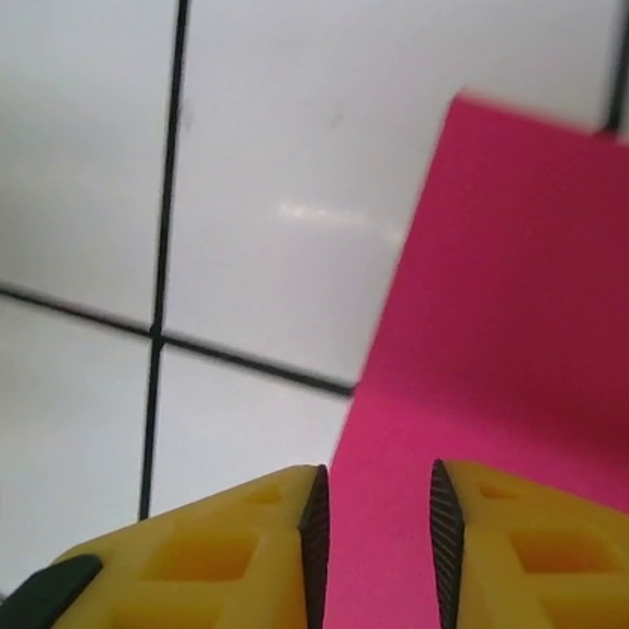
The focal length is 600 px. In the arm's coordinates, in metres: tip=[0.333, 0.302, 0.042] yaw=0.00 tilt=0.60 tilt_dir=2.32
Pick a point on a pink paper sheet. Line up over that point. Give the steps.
Pink paper sheet: pixel (614, 326)
Going straight down, the gripper lands at: (445, 435)
Error right in the image ≈ 0.032 m
Error up in the image ≈ 0.023 m
Image right, in the arm's axes = (cos(yaw), sin(yaw)) = (cos(0.00), sin(0.00)) = (1.000, 0.000)
Image up, in the arm's axes = (-sin(yaw), cos(yaw)) = (0.000, 1.000)
Move = error right × image right + error up × image up = 0.032 × (1.000, 0.000) + 0.023 × (0.000, 1.000) = (0.032, 0.023) m
Goal = tip + move = (0.333, 0.302) + (0.032, 0.023) = (0.365, 0.325) m
Distance to move = √(0.032² + 0.023²) = 0.039 m
Lined up before moving (within 0.02 m)? 0.039 ≥ 0.02, so no
